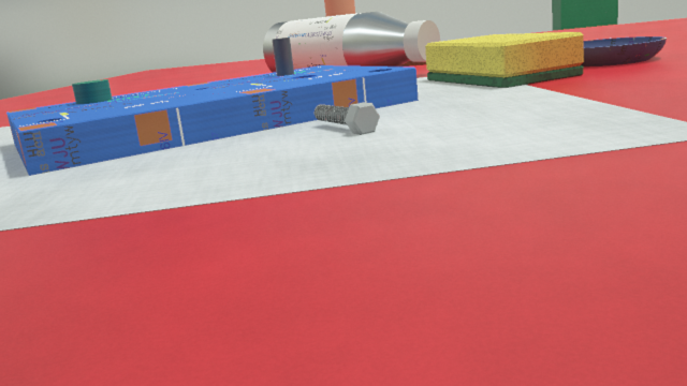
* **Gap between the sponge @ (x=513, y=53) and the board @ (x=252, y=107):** 0.051 meters
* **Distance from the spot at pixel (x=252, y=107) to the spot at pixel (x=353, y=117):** 0.061 meters
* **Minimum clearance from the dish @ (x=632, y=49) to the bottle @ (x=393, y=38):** 0.080 meters
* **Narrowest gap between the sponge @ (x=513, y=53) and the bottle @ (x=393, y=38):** 0.022 meters
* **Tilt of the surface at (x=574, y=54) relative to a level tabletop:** 90 deg
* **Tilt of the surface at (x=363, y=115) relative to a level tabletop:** 89 deg
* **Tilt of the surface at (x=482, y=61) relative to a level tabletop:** 90 deg
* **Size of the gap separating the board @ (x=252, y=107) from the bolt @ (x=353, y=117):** 0.017 meters
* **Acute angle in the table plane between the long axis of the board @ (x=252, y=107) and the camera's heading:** 61 deg
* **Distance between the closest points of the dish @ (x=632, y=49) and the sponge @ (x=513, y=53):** 0.023 meters
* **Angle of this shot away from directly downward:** 74 deg
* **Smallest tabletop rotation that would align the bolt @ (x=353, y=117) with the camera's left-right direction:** 59 deg
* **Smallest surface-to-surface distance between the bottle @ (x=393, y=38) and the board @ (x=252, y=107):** 0.058 meters
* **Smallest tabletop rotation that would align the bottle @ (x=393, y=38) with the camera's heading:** 46 deg
